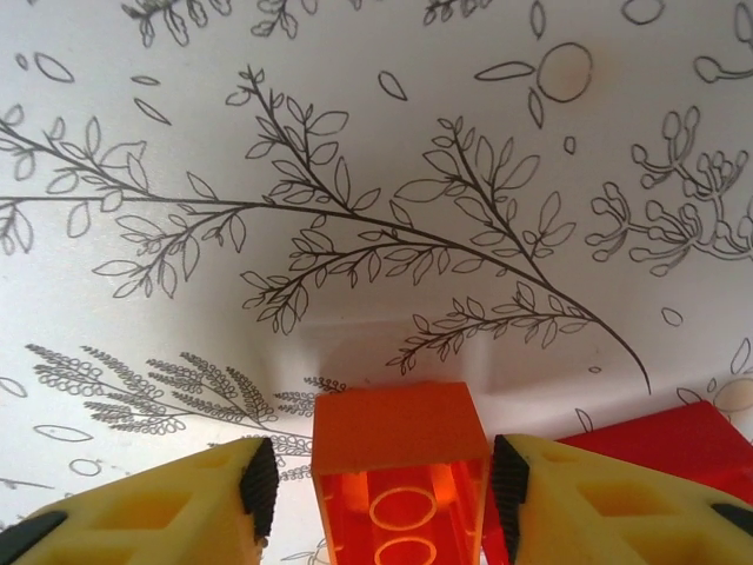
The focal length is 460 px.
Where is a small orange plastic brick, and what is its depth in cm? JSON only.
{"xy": [400, 453], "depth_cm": 8.1}
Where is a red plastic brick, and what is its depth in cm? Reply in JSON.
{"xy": [671, 441], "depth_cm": 10.5}
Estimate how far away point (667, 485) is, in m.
0.068
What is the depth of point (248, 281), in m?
0.086
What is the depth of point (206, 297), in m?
0.087
